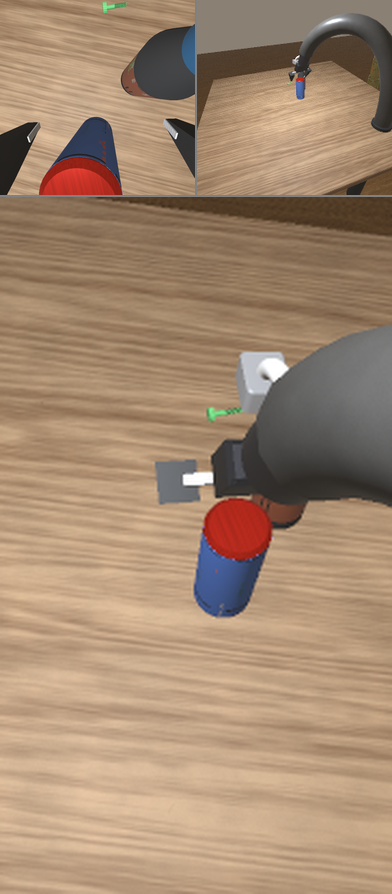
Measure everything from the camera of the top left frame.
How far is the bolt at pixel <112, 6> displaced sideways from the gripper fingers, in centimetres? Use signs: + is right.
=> 1.9
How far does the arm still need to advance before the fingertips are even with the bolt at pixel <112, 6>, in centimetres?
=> 15.1
